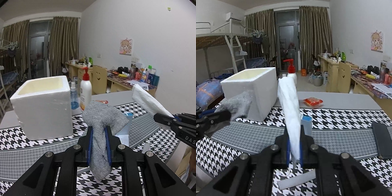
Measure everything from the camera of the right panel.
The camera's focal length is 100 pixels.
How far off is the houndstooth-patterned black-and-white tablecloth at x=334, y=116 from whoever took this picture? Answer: About 0.363 meters.
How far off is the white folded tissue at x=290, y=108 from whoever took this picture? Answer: About 0.115 meters.
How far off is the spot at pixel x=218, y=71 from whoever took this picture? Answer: About 1.842 meters.
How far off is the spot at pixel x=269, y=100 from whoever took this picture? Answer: About 0.392 meters.
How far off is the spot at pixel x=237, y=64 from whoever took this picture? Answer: About 3.003 meters.
